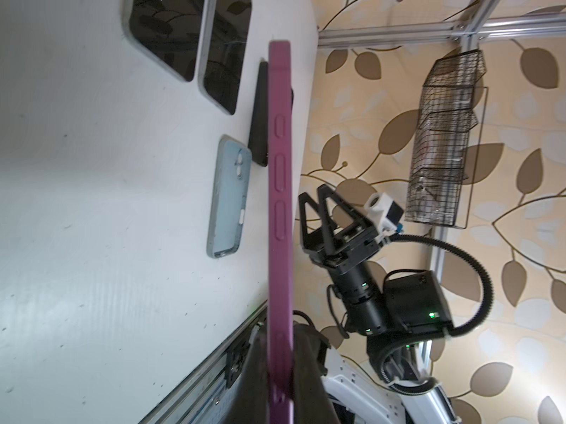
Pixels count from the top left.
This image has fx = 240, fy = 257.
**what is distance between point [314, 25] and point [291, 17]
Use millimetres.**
219 millimetres.

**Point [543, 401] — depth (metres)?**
0.602 metres.

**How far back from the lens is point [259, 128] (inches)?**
15.5 inches.

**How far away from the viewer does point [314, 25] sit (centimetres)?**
65.5 centimetres.

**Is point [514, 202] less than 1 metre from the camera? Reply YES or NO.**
YES.

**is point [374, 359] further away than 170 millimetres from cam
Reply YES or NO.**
YES.

